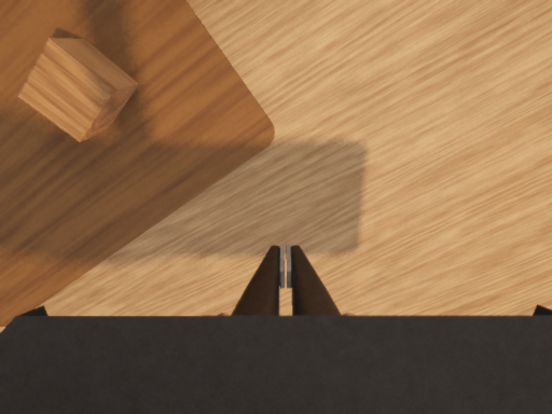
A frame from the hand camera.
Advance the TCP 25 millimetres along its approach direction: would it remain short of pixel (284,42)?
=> Yes.
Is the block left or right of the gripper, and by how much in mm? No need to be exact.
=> 92 millimetres to the left.
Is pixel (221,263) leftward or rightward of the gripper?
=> Left.
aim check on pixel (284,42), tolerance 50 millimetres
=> No.
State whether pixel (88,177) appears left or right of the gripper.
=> Left.
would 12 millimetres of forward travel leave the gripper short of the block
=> Yes.
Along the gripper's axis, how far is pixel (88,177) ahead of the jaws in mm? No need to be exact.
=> 55 millimetres.
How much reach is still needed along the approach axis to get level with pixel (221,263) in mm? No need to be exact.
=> 54 millimetres.
